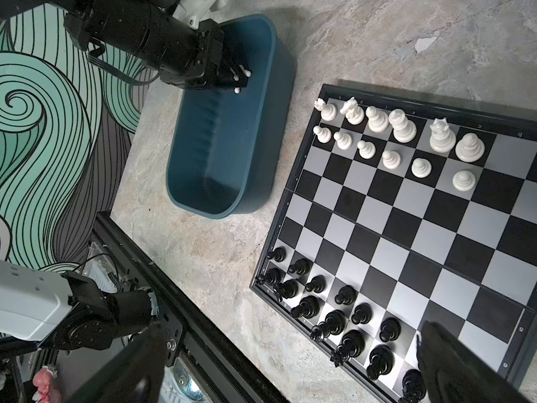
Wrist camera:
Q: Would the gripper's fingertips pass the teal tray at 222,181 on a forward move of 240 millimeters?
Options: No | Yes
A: No
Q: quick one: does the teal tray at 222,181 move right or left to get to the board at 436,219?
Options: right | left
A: right
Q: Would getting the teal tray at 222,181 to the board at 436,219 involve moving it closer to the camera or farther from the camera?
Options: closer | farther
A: closer
